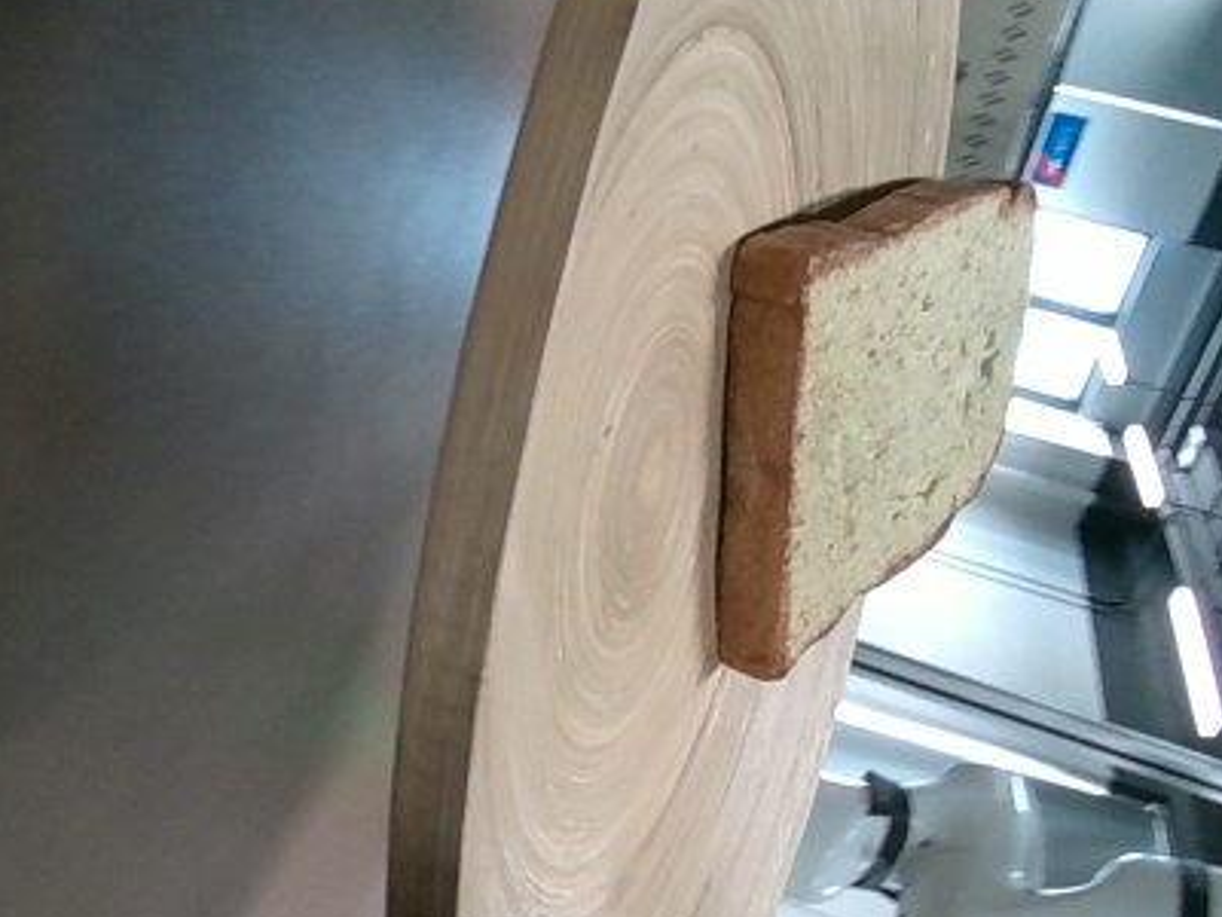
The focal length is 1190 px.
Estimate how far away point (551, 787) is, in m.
0.191
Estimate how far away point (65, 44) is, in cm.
17.1
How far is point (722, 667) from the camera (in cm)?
26.4
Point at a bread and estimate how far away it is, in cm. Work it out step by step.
Position in the image: (869, 408)
Endpoints: (864, 593), (885, 184)
Size in pixels = √((885 − 864)² + (593 − 184)²) = 410 px
Real size ≈ 9.3 cm
Distance = focal length × real size / size in pixels = 1190 × 9.3 / 410 = 27.0 cm
